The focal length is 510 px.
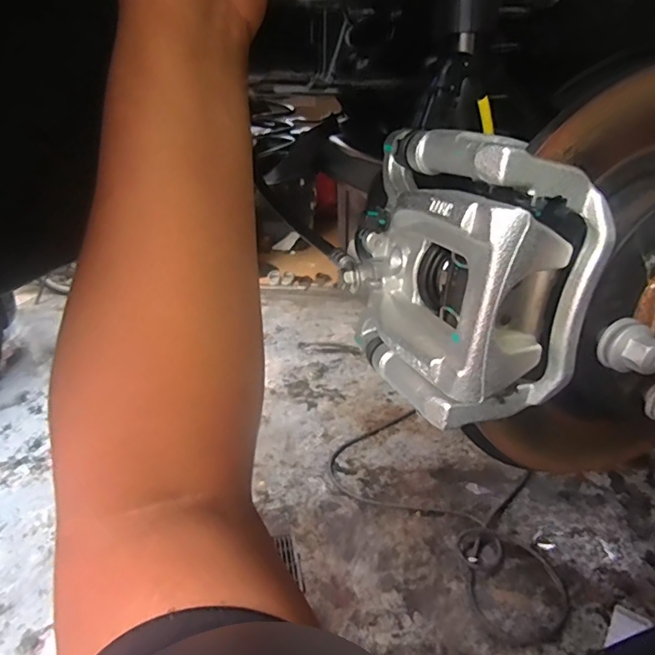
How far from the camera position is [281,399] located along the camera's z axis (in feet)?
9.539

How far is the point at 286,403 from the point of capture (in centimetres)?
287.9

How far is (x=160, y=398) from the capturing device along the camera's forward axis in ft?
0.761

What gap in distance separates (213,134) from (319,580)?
1879 millimetres

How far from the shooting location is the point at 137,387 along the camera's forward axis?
23.0cm

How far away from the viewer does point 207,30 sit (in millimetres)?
232

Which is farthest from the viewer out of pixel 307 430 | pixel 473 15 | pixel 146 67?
pixel 307 430

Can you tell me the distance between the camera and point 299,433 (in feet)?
8.451

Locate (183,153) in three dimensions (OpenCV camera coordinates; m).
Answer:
(-0.066, -0.079, 0.232)

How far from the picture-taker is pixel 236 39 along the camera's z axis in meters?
0.247

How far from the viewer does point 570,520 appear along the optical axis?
6.691 ft

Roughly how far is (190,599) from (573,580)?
79.40 inches

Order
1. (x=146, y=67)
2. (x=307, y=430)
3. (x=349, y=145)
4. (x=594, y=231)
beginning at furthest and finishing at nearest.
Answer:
(x=307, y=430)
(x=349, y=145)
(x=594, y=231)
(x=146, y=67)

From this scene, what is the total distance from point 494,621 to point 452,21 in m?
1.773

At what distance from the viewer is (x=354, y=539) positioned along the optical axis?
200.3 cm

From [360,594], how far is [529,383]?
175.0 centimetres

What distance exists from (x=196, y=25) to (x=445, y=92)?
0.195 meters

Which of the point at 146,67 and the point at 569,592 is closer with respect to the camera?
the point at 146,67

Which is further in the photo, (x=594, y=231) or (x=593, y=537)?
(x=593, y=537)

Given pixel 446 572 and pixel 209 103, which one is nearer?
pixel 209 103

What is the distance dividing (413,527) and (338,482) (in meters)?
0.377

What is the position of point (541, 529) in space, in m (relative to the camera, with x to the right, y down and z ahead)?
(0.835, 0.789, 1.997)

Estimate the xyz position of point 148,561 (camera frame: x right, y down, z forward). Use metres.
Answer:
(-0.072, 0.094, 0.205)
